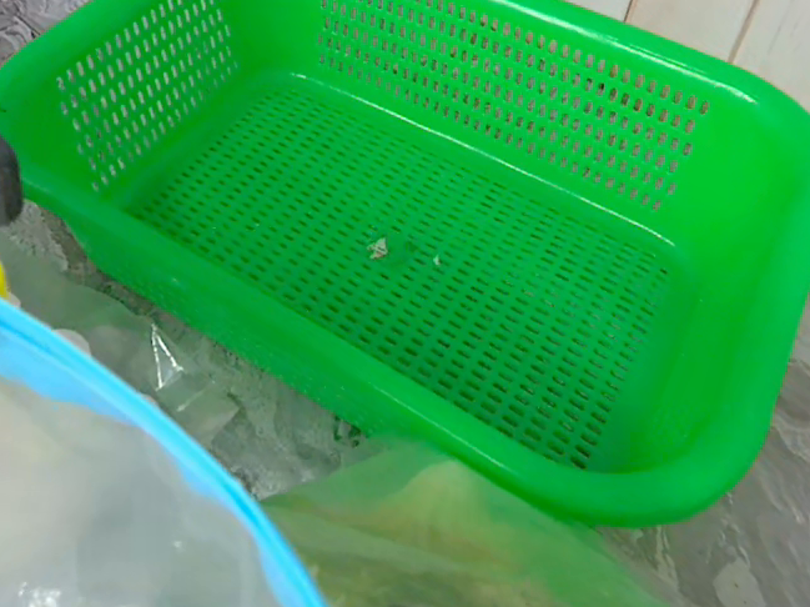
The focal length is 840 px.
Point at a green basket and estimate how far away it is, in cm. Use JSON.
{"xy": [481, 209], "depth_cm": 51.0}
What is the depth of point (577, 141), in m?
0.50
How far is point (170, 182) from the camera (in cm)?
51.5
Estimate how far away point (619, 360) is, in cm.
43.3
